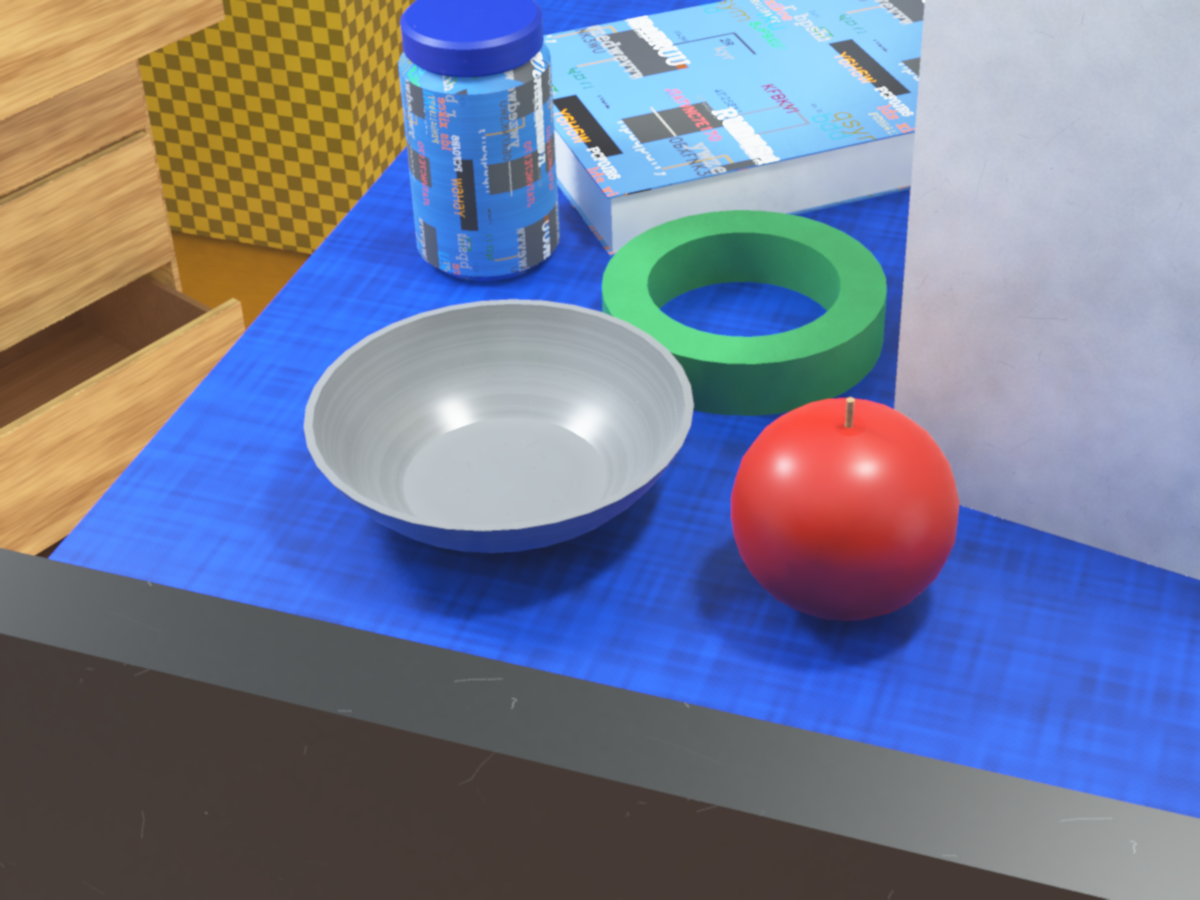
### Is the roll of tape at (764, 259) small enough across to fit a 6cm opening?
no

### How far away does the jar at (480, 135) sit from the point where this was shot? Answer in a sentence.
The camera is 77.4cm from the jar at (480, 135).

